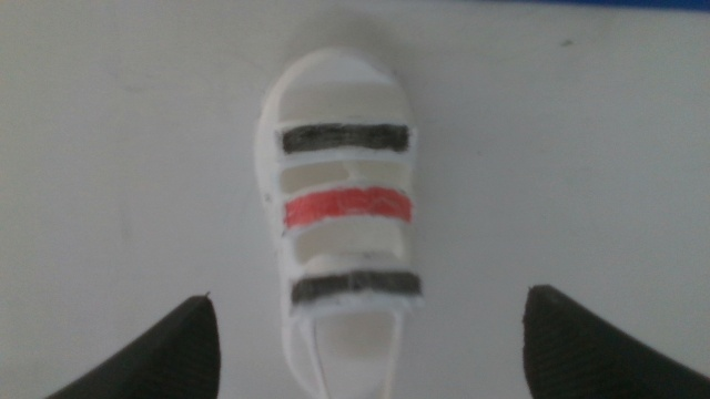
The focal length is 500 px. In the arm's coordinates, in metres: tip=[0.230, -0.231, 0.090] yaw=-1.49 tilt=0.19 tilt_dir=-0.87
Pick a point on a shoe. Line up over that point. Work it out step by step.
Shoe: at (345, 222)
Going straight down, the gripper lands at: (355, 272)
Gap right in the image ≈ -0.001 m
Gap up in the image ≈ 0.014 m
Image right, in the arm's axes = (cos(yaw), sin(yaw)) = (cos(-1.49), sin(-1.49)) = (0.081, -0.997)
Image up, in the arm's axes = (-sin(yaw), cos(yaw)) = (0.997, 0.081)
Move = gap right · image right + gap up · image up = -0.001 · (0.081, -0.997) + 0.014 · (0.997, 0.081) = (0.014, 0.002) m
New position = tip + move = (0.230, -0.231) + (0.014, 0.002) = (0.244, -0.229) m
Distance to move = √(0.014² + 0.002²) = 0.014 m
Lined up before the move (within 0.02 m)? 0.014 < 0.02, so yes
